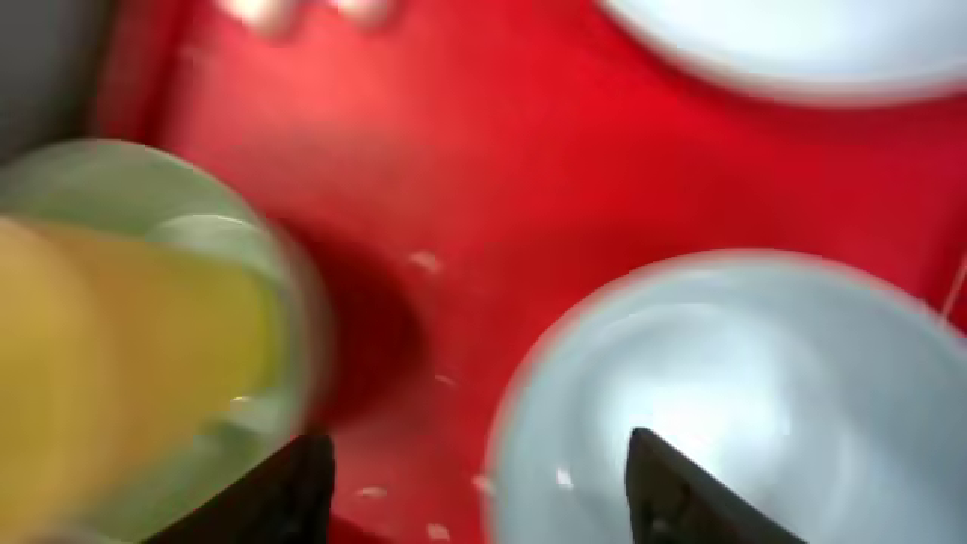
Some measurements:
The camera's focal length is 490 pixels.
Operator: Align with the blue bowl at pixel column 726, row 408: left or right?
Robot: Right for the blue bowl at pixel column 726, row 408.
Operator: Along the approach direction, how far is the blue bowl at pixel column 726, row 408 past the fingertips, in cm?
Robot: Approximately 5.1 centimetres.
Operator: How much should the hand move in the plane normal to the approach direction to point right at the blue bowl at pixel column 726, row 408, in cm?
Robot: You'd move 7.8 centimetres to the right and 3.3 centimetres down.
